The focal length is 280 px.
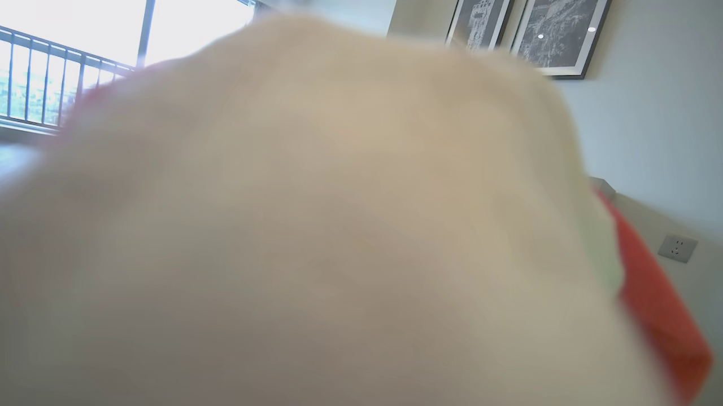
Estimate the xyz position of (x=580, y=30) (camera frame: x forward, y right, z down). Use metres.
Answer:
(1.217, 0.992, -0.778)

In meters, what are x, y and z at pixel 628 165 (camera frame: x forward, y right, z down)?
(1.025, 1.013, -0.140)

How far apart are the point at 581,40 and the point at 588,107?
32.7 centimetres

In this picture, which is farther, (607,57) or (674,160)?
(607,57)

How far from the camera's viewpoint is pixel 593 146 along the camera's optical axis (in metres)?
1.120

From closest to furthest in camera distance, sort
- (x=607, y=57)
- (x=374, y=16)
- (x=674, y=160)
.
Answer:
(x=674, y=160)
(x=607, y=57)
(x=374, y=16)

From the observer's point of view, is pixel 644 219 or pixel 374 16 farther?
pixel 374 16

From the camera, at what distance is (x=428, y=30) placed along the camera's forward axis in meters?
1.926

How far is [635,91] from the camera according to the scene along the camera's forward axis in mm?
1040

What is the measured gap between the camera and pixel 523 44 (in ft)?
4.625

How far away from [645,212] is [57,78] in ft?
12.930

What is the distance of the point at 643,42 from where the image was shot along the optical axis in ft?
3.399

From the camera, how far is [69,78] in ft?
7.427

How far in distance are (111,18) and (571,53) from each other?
11.367ft

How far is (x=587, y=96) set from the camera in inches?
45.87

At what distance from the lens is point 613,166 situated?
3.485ft

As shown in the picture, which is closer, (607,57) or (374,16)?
(607,57)

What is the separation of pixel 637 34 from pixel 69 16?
12.465ft

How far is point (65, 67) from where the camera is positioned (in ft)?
7.323

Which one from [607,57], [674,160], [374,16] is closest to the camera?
[674,160]

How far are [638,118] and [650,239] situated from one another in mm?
459

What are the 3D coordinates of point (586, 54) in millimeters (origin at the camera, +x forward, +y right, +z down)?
(1191, 991, -651)

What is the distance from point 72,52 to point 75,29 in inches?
7.81
